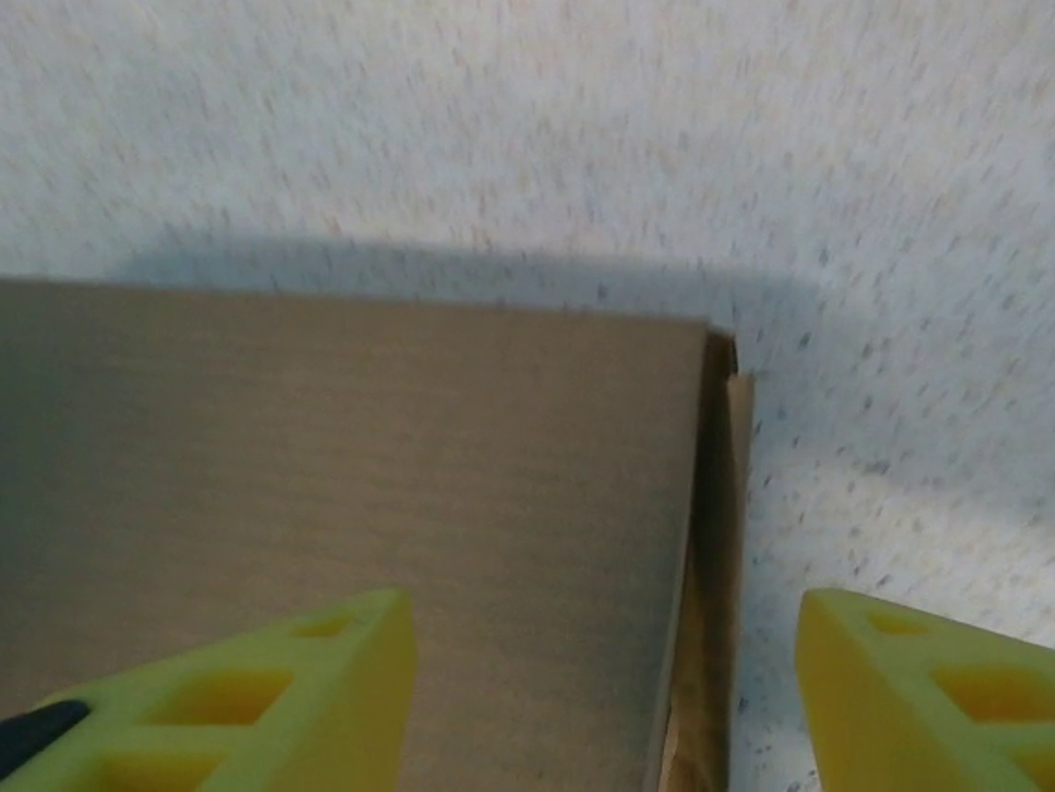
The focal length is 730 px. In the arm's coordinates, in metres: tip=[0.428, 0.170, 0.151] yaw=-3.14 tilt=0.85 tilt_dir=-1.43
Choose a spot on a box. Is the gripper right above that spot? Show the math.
Box: pixel (369, 497)
Spot straight below the gripper: (653, 633)
Error right in the image ≈ -0.070 m
Error up in the image ≈ 0.032 m
Image right, in the arm's axes = (cos(yaw), sin(yaw)) = (cos(-3.14), sin(-3.14)) = (-1.000, -0.002)
Image up, in the arm's axes = (-sin(yaw), cos(yaw)) = (0.002, -1.000)
Move = error right × image right + error up × image up = -0.070 × (-1.000, -0.002) + 0.032 × (0.002, -1.000) = (0.070, -0.032) m
Target = tip + move = (0.428, 0.170) + (0.070, -0.032) = (0.498, 0.138) m
Distance to move = √(0.070² + (-0.032)²) = 0.077 m
Lined up (within 0.02 m)? 0.077 ≥ 0.02, so no
